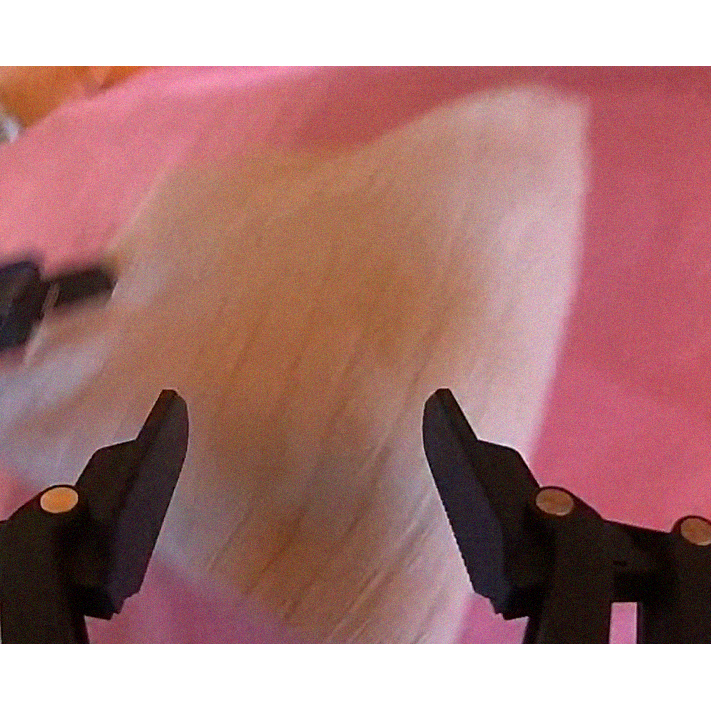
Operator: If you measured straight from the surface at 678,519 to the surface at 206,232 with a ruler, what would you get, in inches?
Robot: 11.8 in
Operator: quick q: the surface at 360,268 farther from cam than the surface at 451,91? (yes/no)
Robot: no
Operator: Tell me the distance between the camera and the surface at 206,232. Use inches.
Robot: 12.3 in
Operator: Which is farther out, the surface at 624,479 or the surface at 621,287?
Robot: the surface at 621,287
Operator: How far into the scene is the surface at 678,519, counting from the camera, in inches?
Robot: 6.2 in
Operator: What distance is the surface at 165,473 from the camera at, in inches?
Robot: 4.0 in
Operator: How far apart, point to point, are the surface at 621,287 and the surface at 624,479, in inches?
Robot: 3.7 in
